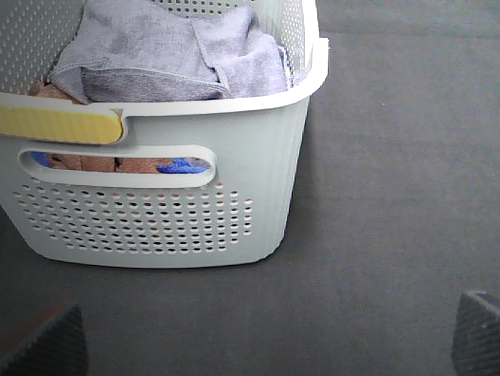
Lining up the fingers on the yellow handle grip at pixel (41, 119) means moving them 122 mm left and 26 mm up.
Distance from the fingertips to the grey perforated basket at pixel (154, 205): 228 mm.
